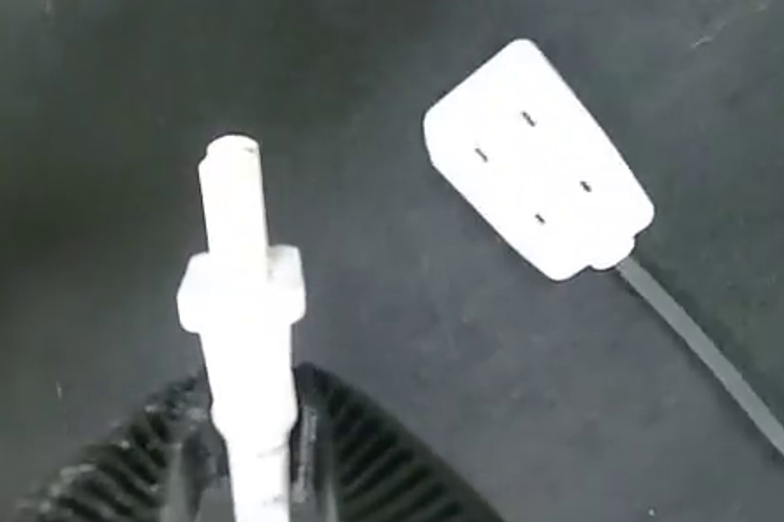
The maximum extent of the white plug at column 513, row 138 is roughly 56 mm.
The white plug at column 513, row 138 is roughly 30 mm across.
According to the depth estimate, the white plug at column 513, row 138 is 171 mm from the camera.
